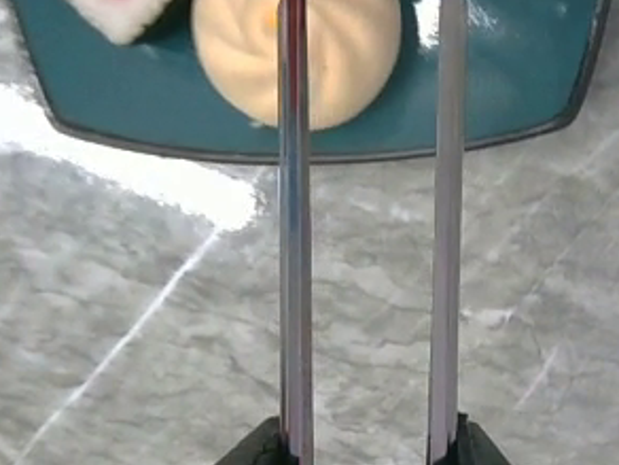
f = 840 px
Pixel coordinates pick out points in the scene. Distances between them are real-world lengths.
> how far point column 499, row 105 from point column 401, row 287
About 0.077 m.
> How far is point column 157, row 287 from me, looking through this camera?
Its depth is about 0.317 m.
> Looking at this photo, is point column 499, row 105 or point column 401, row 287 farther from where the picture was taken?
Point column 401, row 287 is more distant.
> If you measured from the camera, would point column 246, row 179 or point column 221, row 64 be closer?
Point column 221, row 64 is closer.
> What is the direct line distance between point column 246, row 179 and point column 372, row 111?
0.058 m
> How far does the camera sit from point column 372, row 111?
I'd estimate 0.259 m.
